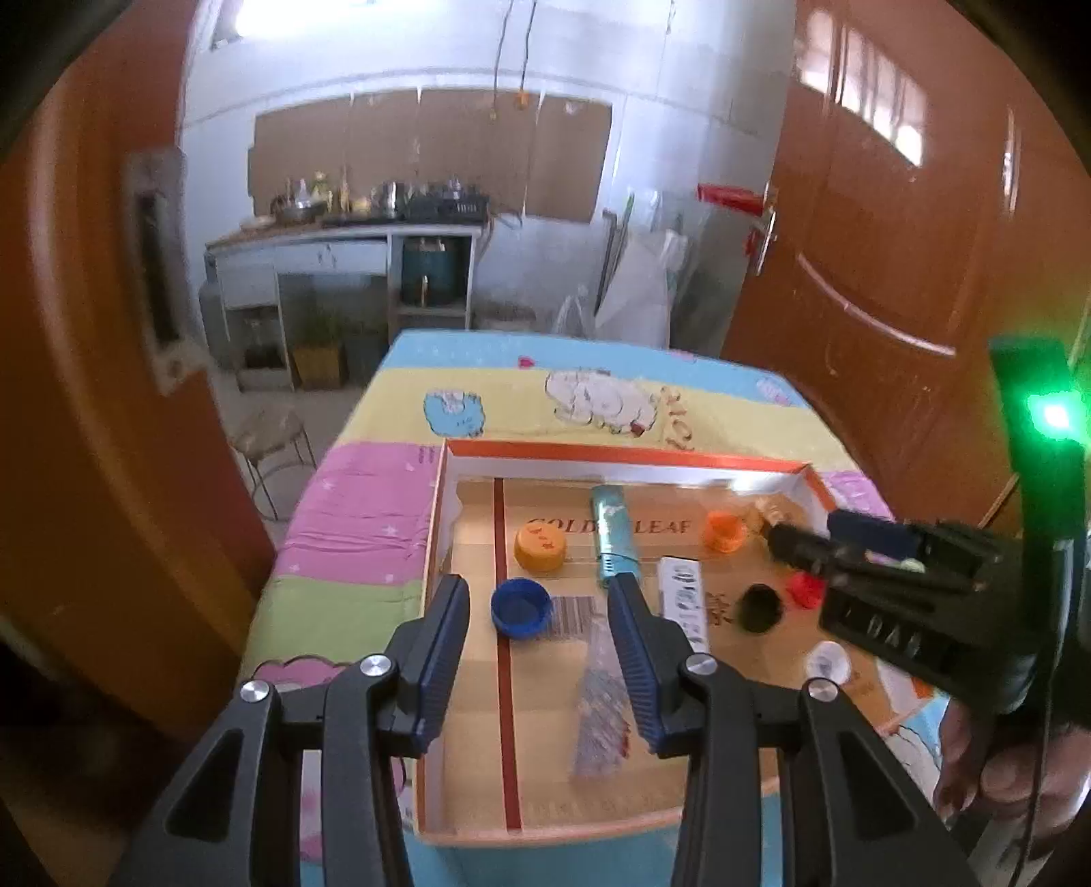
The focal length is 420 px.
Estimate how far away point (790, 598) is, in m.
0.233
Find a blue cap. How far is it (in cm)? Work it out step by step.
Location: (520, 602)
Opposite edges: (491, 608), (551, 608)
Size in the image = 551 - 491 = 60 px
Real size ~ 3.0 cm
Distance from the camera = focal length * real size / size in the image = 420 * 3.0 / 60 = 21.0 cm
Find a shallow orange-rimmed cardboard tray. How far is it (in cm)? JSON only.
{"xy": [494, 780], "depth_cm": 14.5}
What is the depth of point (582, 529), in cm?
26.2
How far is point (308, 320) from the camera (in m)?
1.612
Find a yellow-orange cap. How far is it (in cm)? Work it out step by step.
Location: (539, 543)
Opposite edges: (514, 547), (566, 547)
Size in the image = 566 - 514 = 52 px
Real size ~ 2.9 cm
Distance from the camera = focal length * real size / size in the image = 420 * 2.9 / 52 = 23.4 cm
